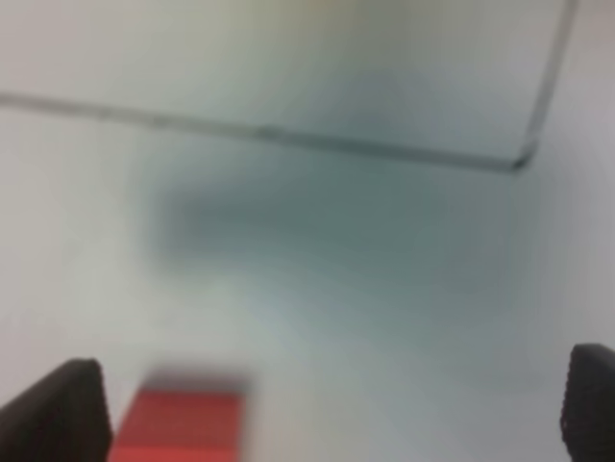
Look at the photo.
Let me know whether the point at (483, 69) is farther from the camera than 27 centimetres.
No
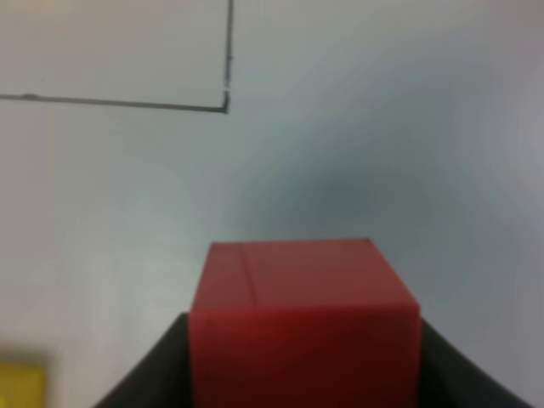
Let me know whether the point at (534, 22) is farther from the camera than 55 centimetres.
No
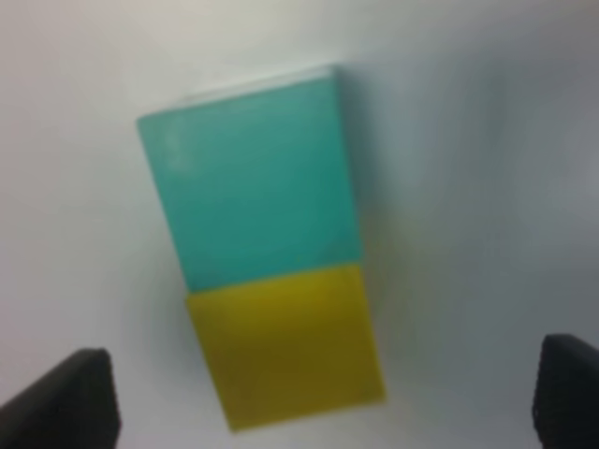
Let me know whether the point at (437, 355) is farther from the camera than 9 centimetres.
Yes
